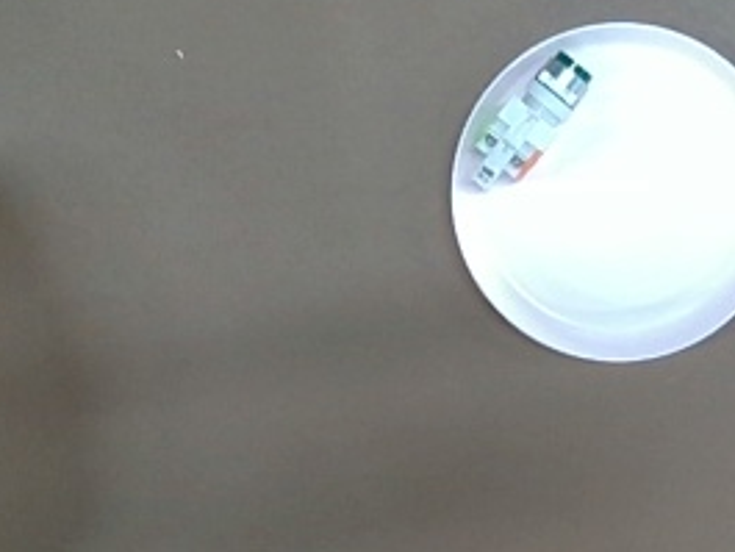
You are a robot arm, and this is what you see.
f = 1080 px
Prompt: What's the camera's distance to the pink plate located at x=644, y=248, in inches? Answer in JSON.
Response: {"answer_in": 23.2}

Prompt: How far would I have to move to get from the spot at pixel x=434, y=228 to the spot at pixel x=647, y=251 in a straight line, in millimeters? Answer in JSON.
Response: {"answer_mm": 122}

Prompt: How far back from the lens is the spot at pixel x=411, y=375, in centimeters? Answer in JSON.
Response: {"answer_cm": 63.1}

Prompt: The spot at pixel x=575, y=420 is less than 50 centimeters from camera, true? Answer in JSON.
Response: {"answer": false}

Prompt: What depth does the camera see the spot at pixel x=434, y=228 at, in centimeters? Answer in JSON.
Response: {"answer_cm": 61.9}

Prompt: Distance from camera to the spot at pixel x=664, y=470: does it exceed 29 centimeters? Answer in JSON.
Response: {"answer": true}

